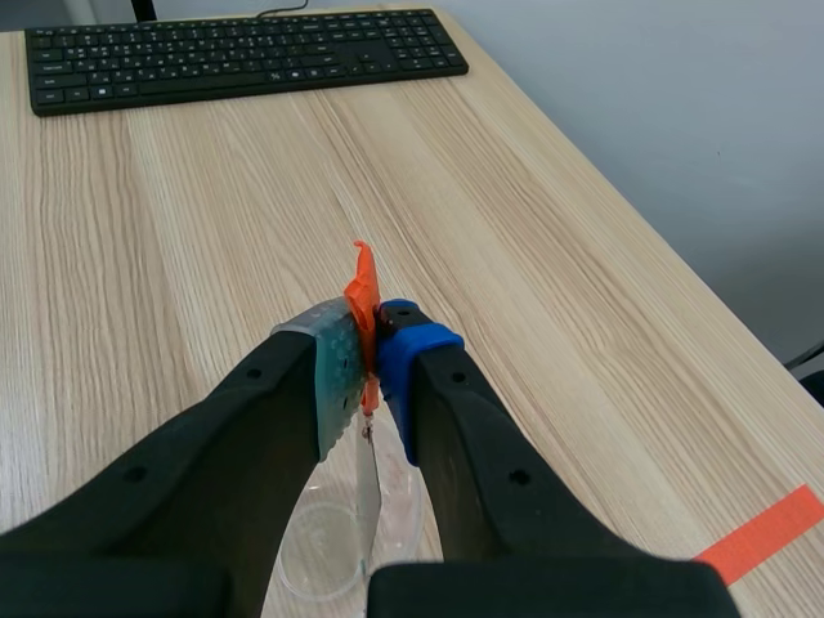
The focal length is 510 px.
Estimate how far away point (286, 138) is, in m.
0.450
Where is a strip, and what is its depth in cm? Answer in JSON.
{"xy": [774, 528], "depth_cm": 30.4}
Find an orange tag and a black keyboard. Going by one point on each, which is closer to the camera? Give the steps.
Orange tag: at (362, 295), depth ≈ 12.2 cm
Black keyboard: at (156, 63), depth ≈ 46.2 cm
Comparison: 12.2 < 46.2
Closer to the camera: orange tag
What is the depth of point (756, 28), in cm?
55.8
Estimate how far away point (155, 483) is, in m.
0.062
